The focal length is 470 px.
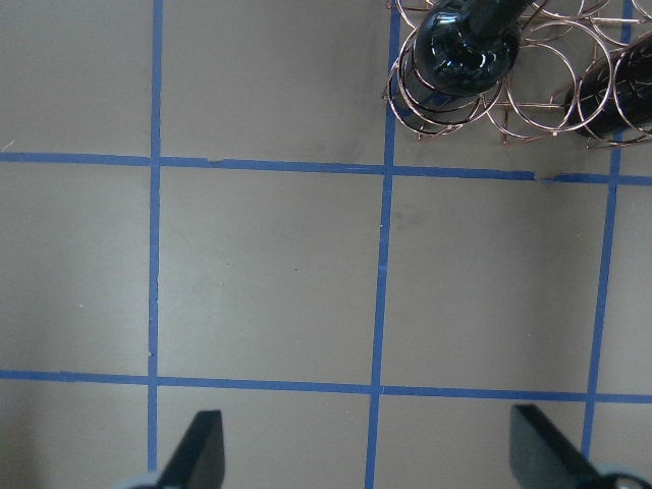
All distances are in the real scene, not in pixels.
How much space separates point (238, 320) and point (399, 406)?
7.92 inches

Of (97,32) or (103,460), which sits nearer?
(97,32)

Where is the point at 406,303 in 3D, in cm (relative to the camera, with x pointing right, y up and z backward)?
(8.1, -6.7, -50.8)

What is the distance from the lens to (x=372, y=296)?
0.507 meters

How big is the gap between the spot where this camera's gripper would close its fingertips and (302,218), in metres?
0.352

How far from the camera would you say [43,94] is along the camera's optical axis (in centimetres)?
48.5

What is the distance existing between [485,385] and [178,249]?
365 millimetres

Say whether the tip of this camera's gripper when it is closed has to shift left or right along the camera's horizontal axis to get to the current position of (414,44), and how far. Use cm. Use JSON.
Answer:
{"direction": "right", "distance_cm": 5.0}

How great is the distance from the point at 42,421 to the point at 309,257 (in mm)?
351

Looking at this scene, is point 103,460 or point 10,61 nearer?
point 10,61

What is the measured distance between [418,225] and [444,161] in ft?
0.237

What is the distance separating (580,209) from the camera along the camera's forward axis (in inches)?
19.59

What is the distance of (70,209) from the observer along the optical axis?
497 mm

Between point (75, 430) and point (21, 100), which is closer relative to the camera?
point (21, 100)

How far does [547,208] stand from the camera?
497mm

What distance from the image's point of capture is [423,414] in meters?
0.521

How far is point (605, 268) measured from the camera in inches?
19.84

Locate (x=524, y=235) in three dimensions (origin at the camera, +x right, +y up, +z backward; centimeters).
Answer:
(20.4, 0.6, -50.0)

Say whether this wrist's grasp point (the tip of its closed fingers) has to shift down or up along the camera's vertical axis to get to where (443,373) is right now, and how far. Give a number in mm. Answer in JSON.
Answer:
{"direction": "down", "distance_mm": 85}

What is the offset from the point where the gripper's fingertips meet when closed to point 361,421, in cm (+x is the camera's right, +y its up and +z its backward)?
(2.1, -13.9, -36.2)

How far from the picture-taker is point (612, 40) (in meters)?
0.480

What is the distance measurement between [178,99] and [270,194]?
0.135 metres

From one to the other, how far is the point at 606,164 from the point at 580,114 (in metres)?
0.086

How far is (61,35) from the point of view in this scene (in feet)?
1.572

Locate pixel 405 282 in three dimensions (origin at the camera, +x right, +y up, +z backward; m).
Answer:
(0.079, -0.044, -0.505)
